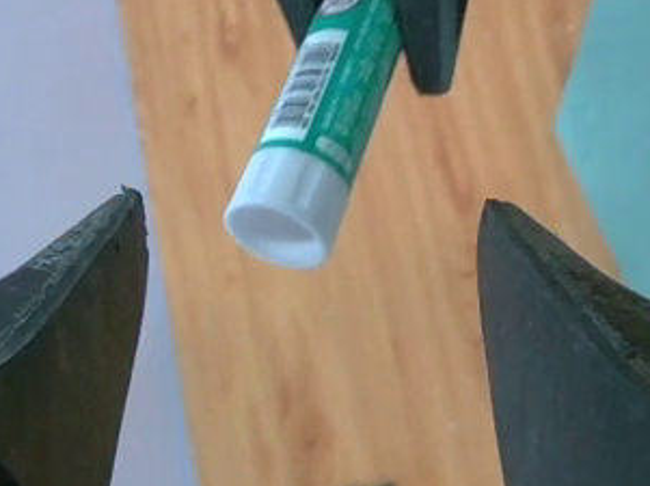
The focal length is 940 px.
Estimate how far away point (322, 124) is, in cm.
16.6
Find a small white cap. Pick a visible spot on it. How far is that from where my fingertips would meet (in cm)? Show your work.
Where the fingertips would meet: at (312, 215), depth ~ 14.9 cm
Small white cap: at (288, 204), depth ~ 15.7 cm
Forward = object depth - fingertip depth = 15.7 - 14.9 = 0.8 cm
Right of the fingertips ~ -0.4 cm
Down from the fingertips ~ -0.1 cm
Straight-line distance = sqrt(forward**2 + right**2 + down**2) = sqrt(0.8**2 + (-0.4)**2 + (-0.1)**2) = 0.9 cm
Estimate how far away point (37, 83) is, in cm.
80.5
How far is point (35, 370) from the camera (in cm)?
8.9
